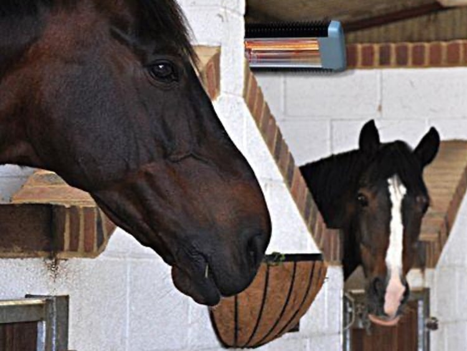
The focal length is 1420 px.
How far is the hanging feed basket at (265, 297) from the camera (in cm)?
298.4
